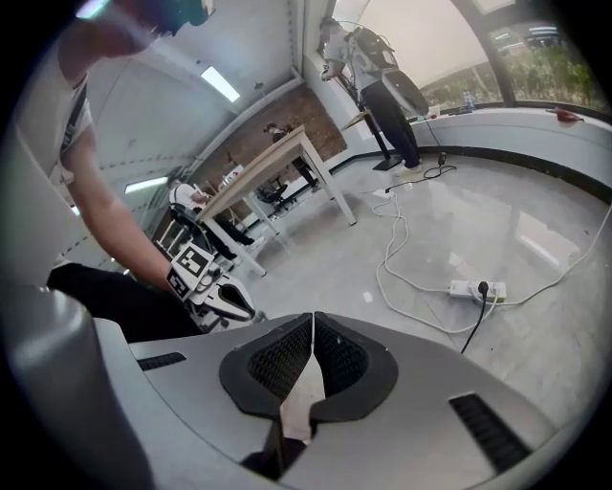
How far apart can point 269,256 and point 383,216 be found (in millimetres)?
1183

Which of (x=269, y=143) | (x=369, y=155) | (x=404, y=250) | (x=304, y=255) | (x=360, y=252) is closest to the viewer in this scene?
(x=404, y=250)

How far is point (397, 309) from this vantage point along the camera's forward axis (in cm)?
44.3

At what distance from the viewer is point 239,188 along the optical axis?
0.839 m

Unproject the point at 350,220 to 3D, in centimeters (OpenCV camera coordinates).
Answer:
(27.9, -17.8, 103.4)

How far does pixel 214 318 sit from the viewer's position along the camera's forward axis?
1154 mm

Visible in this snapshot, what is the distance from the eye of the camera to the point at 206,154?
292.2cm

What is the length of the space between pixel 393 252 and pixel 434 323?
380 millimetres

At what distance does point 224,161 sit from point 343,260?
13.896ft

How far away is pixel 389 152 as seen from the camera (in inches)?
78.26

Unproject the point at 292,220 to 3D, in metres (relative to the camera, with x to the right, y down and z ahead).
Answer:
(-0.299, -0.358, 2.109)

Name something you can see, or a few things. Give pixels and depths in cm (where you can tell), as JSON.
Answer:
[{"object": "table", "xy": [257, 176], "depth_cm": 87.6}, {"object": "standing person", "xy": [378, 77]}]

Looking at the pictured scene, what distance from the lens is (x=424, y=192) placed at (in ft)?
2.707

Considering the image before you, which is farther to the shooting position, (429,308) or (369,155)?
(369,155)

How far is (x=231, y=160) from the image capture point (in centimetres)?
304.6

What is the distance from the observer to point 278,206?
3.322 metres

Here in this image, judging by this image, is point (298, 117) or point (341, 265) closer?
point (341, 265)

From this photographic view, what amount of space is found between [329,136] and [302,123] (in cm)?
75.6
